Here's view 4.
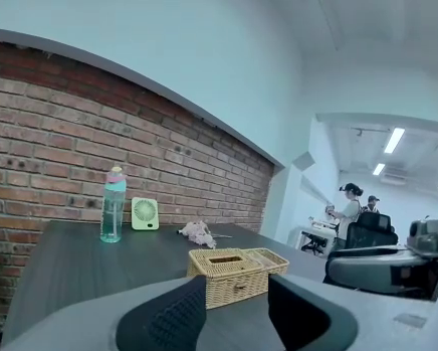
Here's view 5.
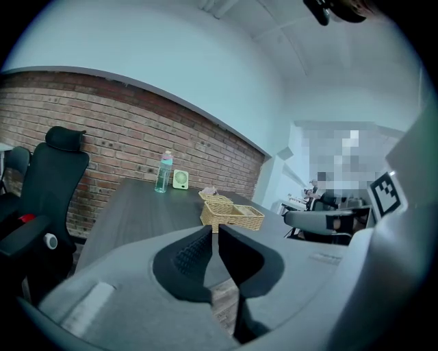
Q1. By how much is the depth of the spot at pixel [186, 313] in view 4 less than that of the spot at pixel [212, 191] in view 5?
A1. 0.743 metres

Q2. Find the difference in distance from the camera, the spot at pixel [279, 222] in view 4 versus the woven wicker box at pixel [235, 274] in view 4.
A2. 1.179 metres

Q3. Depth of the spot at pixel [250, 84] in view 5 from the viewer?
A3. 0.983 metres

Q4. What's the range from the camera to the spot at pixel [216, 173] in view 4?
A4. 1.105 metres

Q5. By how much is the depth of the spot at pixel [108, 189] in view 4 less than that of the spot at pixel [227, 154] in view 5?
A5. 0.685 metres

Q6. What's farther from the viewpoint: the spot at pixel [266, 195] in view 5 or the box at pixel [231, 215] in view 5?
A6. The spot at pixel [266, 195] in view 5

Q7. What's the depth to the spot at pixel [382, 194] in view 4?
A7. 3.520 metres

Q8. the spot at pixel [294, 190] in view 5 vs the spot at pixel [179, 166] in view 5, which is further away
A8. The spot at pixel [294, 190] in view 5

